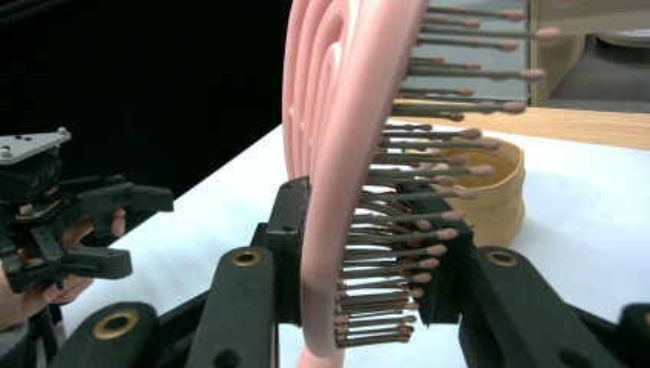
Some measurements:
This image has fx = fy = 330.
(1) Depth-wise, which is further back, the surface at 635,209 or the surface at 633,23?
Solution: the surface at 633,23
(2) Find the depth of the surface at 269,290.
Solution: approximately 6.1 centimeters
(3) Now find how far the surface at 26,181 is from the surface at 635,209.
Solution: approximately 47.5 centimeters
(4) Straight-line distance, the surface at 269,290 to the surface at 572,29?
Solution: approximately 150.1 centimeters
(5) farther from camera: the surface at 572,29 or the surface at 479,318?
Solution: the surface at 572,29
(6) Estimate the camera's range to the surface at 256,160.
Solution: approximately 56.8 centimeters
